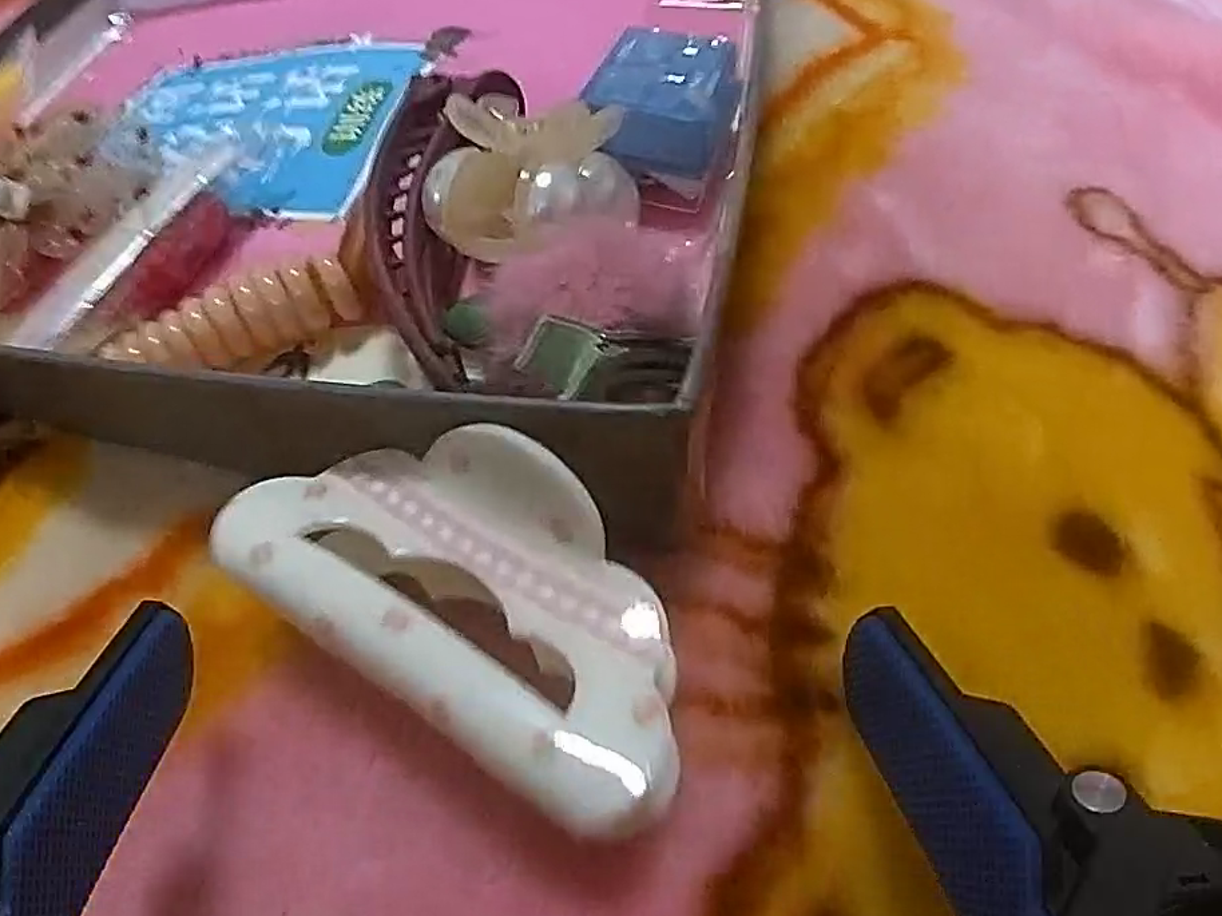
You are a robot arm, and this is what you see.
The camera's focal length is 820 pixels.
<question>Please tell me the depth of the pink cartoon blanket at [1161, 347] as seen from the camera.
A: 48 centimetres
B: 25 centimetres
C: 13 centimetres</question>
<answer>C</answer>
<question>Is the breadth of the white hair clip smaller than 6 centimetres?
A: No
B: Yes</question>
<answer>B</answer>
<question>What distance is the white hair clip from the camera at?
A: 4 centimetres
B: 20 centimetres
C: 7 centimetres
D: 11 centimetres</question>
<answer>D</answer>
